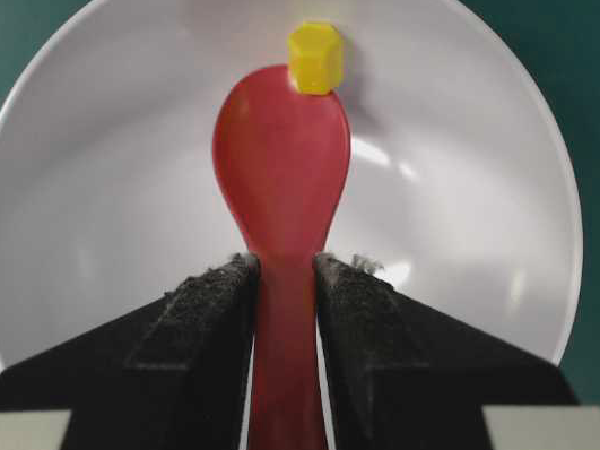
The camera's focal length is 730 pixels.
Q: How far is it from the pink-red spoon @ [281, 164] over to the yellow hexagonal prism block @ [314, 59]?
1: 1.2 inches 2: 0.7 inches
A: 1: 1.2 inches
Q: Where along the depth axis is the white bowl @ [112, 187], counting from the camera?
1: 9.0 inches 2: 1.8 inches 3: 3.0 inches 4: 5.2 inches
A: 1: 9.0 inches
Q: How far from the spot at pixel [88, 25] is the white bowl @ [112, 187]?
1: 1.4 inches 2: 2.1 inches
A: 2: 2.1 inches
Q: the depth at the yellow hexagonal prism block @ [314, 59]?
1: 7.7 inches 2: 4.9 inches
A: 1: 7.7 inches
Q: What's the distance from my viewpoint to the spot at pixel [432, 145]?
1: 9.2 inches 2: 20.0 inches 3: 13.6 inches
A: 1: 9.2 inches
